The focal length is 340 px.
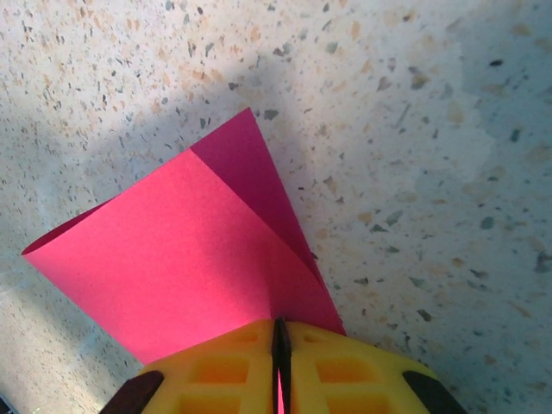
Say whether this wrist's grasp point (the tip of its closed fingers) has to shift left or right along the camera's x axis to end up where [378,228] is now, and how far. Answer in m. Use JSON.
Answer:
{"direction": "right", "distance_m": 0.019}

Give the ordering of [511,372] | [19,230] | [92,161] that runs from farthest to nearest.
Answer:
[19,230]
[92,161]
[511,372]

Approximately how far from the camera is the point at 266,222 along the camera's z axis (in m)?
0.079

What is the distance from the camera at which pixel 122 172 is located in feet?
0.374

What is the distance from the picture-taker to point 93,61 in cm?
10.4

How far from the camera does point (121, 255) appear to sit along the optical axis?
0.106m

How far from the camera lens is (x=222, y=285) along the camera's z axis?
92 mm

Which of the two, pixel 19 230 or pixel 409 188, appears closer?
pixel 409 188

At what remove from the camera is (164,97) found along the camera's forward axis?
9.1cm

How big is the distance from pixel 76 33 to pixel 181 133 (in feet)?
0.172

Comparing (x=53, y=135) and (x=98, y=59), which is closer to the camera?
(x=98, y=59)

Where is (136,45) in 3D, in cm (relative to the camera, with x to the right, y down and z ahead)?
(-3.8, -4.5, 9.1)

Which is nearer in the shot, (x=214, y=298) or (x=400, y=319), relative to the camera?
(x=400, y=319)

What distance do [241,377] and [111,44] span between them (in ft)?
0.315

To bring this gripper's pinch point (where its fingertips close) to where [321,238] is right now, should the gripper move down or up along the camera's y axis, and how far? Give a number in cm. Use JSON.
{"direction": "up", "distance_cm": 2.8}

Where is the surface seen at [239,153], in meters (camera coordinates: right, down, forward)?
(-0.009, -0.013, 0.076)

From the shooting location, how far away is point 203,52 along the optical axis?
7.9cm

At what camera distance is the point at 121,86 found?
10.0 cm

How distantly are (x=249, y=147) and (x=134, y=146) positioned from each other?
49mm

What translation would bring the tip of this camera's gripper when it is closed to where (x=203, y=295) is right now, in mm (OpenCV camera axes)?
(-23, -10, 5)

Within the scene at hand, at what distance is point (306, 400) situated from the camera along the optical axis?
2.12 inches

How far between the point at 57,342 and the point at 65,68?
188 mm

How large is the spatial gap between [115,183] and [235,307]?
6.3cm

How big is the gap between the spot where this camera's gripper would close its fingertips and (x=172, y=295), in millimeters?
37

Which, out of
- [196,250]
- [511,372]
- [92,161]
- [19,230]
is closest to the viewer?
[511,372]

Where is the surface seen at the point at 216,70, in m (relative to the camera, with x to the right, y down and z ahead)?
(-0.014, -0.033, 0.078)

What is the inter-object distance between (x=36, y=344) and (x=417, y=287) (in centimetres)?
29.5
